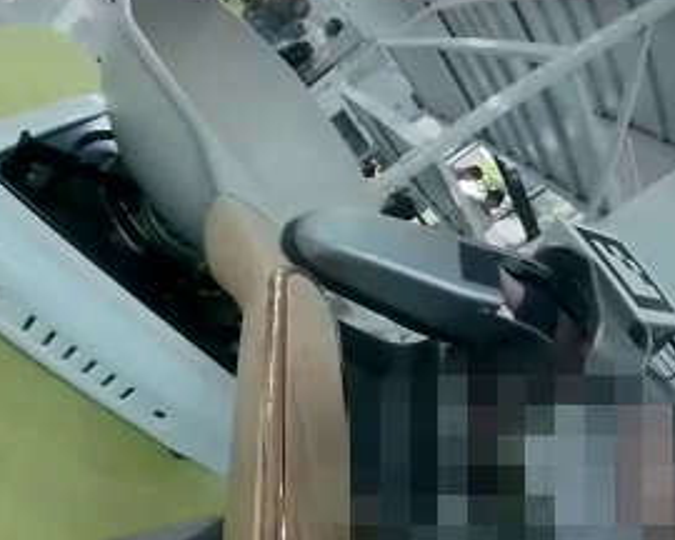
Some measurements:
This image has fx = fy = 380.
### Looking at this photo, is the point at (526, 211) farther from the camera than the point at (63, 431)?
Yes

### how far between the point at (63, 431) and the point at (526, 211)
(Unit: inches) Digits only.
293.0

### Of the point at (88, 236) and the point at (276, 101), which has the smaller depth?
point at (88, 236)

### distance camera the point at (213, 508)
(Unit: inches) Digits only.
9.2

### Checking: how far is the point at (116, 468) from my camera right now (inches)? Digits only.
7.5

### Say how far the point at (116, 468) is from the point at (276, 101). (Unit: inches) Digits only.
14.7

